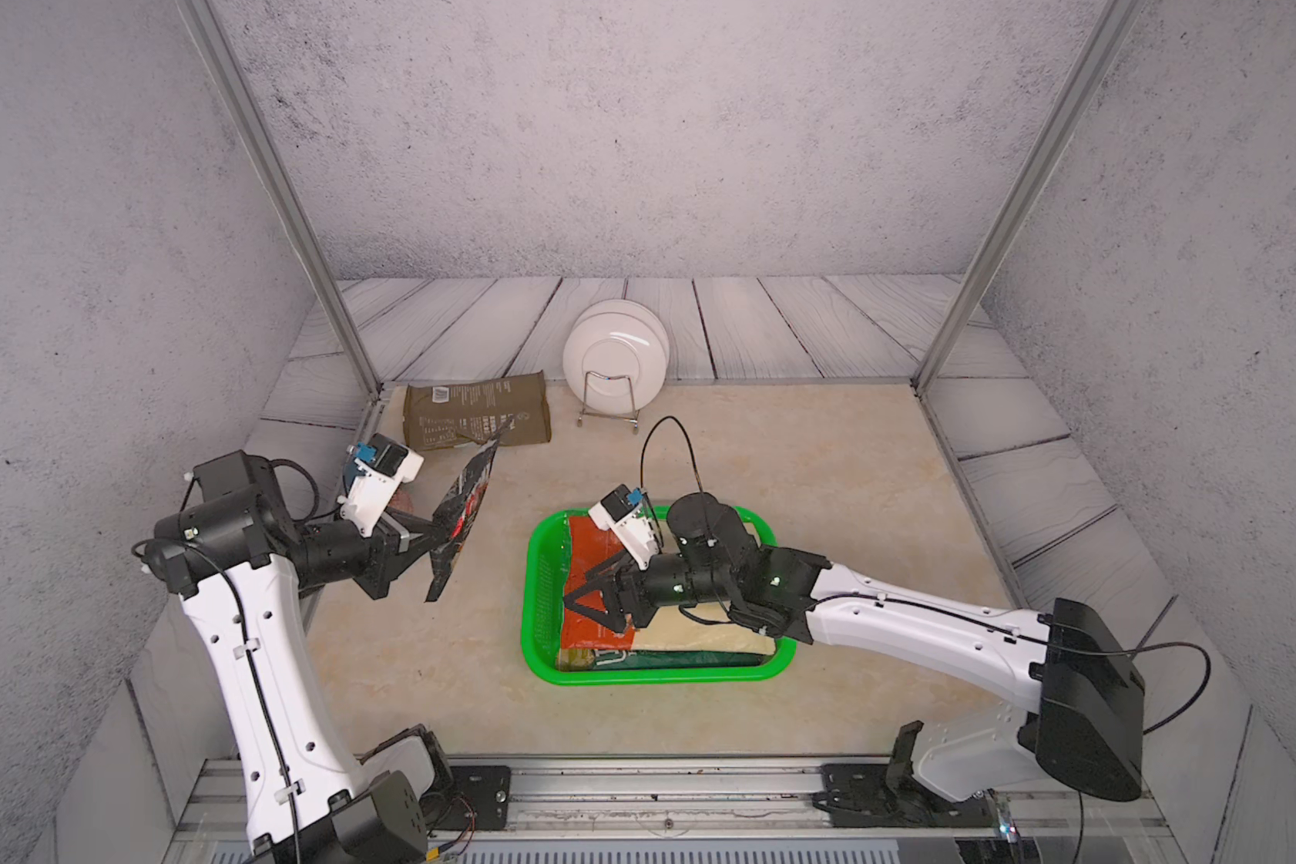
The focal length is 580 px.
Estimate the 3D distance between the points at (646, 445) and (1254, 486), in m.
0.646
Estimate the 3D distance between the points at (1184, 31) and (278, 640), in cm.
113.1
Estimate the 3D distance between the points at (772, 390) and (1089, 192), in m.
0.582
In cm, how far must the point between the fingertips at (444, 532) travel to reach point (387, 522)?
9.2
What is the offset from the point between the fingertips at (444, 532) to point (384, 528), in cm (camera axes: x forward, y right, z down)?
-9.7, -2.8, -2.1
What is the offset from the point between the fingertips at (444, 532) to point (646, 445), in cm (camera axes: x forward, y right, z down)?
-0.7, 22.3, -9.7
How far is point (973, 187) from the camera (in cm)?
95.4
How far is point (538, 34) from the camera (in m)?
0.791
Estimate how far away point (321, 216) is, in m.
0.982
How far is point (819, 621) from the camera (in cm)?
52.6
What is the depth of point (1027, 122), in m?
0.877
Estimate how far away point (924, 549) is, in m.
0.985
